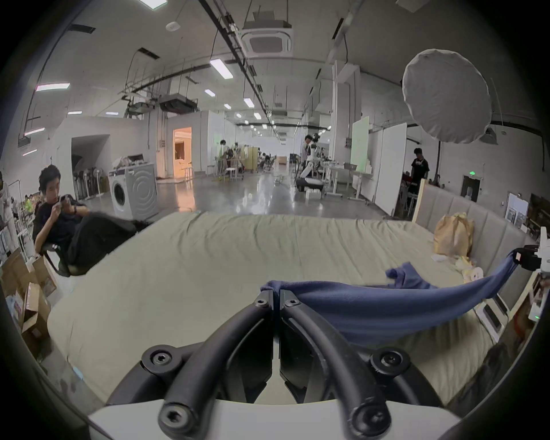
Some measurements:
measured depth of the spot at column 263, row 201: 330 centimeters
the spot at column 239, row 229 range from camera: 86 centimeters
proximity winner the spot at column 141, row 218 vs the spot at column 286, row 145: The spot at column 141, row 218
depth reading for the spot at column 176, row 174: 606 centimeters
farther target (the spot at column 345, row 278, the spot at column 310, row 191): The spot at column 310, row 191
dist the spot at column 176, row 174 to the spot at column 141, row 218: 518 centimeters
